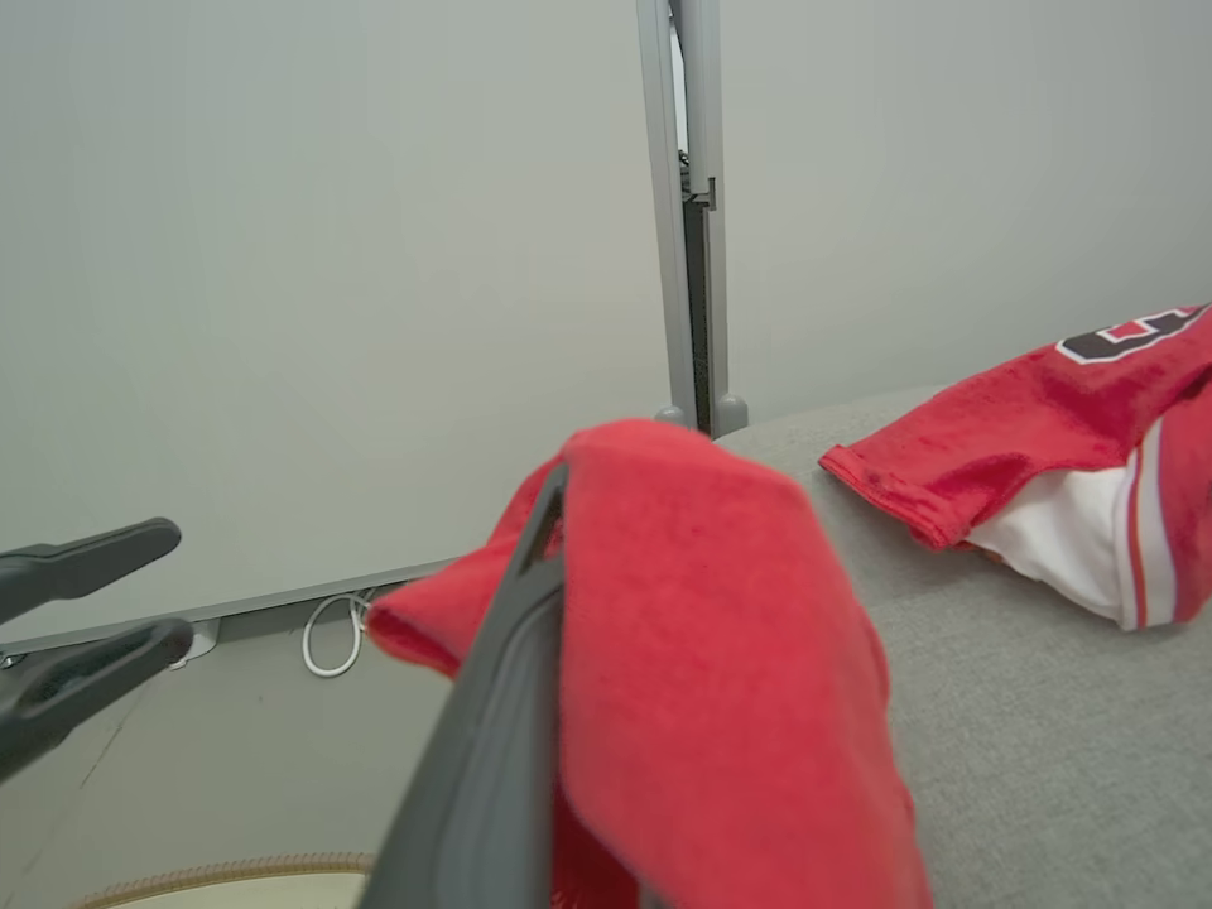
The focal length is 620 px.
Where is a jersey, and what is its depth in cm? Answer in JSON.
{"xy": [1129, 452], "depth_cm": 24.2}
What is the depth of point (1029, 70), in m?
0.642
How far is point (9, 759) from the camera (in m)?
0.108
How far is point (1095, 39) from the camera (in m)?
0.636
